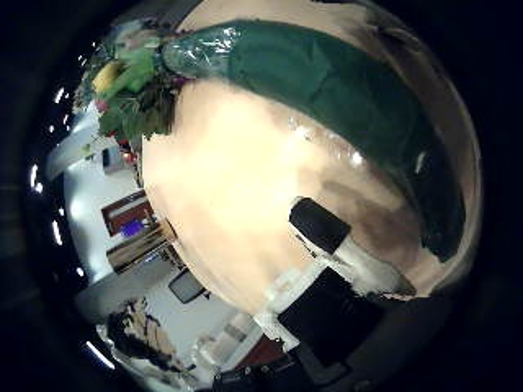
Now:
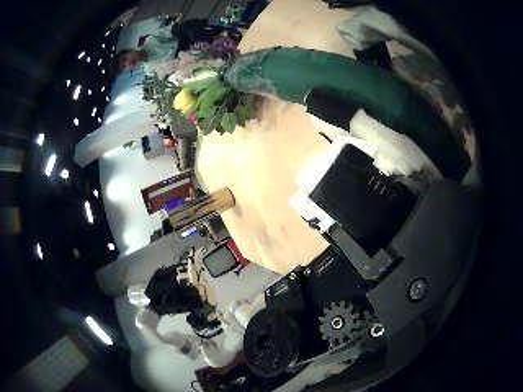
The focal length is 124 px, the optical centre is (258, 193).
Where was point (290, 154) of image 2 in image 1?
[205, 193]
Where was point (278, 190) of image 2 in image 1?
[206, 235]
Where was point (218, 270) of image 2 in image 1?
[187, 294]
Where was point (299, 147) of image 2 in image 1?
[213, 185]
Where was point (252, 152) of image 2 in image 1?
[174, 184]
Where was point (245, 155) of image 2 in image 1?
[170, 187]
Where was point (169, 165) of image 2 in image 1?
[129, 182]
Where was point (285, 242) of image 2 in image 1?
[232, 287]
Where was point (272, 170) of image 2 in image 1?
[194, 210]
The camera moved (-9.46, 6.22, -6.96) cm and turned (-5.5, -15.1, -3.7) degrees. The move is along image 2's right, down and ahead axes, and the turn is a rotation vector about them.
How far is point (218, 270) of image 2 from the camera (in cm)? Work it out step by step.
In image 1: (187, 294)
Lens distortion: too large to triangulate
Depth ≈ 182.4 cm
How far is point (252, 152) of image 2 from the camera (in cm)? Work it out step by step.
In image 1: (174, 184)
Lens distortion: too large to triangulate
Depth ≈ 33.8 cm
